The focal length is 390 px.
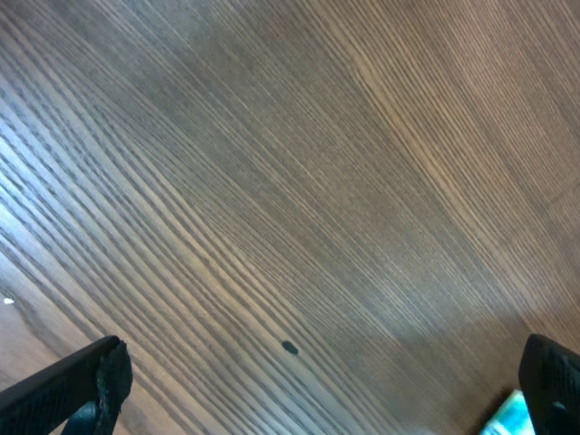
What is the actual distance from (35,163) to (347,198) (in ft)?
0.577

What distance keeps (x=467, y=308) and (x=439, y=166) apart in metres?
0.106

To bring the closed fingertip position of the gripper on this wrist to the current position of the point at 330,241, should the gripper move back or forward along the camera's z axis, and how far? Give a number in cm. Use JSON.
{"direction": "forward", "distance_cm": 15.5}

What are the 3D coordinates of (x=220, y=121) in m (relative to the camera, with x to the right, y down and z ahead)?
(-0.039, -0.055, 0.228)

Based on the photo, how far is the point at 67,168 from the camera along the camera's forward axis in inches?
8.92

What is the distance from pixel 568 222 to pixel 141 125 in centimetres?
29.0

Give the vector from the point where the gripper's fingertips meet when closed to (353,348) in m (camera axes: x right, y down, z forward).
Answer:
(0.036, 0.056, 0.173)

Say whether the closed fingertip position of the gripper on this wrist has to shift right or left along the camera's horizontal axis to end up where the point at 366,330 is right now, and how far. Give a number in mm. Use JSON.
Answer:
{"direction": "right", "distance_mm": 45}

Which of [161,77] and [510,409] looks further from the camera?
[510,409]

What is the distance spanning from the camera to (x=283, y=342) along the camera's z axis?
0.261 metres

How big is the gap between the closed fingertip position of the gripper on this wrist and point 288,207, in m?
0.153

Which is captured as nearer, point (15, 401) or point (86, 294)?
point (15, 401)

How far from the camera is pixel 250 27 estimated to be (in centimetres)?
21.9

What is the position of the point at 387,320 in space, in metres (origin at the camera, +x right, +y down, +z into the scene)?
(0.067, 0.071, 0.265)

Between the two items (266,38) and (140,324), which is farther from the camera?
(140,324)

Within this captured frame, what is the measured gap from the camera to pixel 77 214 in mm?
232

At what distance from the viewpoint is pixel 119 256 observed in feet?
0.786

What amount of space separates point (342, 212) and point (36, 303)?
189 millimetres

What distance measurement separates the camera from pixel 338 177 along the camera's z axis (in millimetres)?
241

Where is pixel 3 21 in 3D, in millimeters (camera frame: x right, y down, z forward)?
(-143, -99, 209)

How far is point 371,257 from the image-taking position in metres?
0.254

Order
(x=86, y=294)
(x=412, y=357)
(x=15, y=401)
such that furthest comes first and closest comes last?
(x=412, y=357) > (x=86, y=294) > (x=15, y=401)

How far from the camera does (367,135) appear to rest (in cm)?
23.8

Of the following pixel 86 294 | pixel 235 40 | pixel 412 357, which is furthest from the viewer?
pixel 412 357

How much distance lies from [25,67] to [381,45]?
7.55 inches

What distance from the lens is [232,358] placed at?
26.0 centimetres

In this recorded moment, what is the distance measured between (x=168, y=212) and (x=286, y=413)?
0.160 meters
